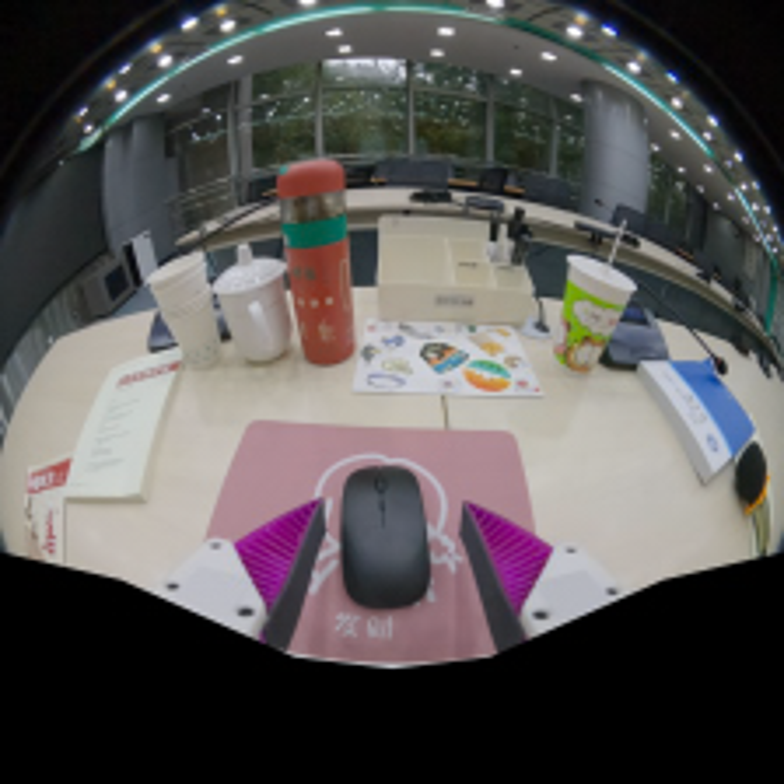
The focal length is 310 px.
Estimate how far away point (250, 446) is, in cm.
26.4
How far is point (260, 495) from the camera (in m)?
0.227
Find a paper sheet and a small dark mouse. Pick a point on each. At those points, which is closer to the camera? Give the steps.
Paper sheet: at (421, 358), depth ~ 35.8 cm
Small dark mouse: at (386, 551), depth ~ 17.7 cm
Comparison: 17.7 < 35.8
Answer: small dark mouse
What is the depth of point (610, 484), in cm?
22.5
